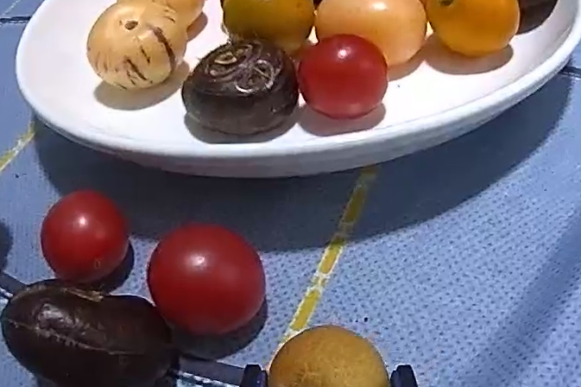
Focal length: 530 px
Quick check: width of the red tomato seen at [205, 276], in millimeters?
Something like 30 millimeters.
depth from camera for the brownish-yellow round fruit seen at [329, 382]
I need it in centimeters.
Somewhere near 11.1 centimeters.
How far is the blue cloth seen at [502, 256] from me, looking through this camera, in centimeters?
I'd estimate 15.4 centimeters.
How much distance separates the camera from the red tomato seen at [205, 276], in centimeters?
The camera is 12.9 centimeters from the red tomato seen at [205, 276].
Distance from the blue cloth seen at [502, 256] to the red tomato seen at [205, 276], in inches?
It's about 3.4 inches.
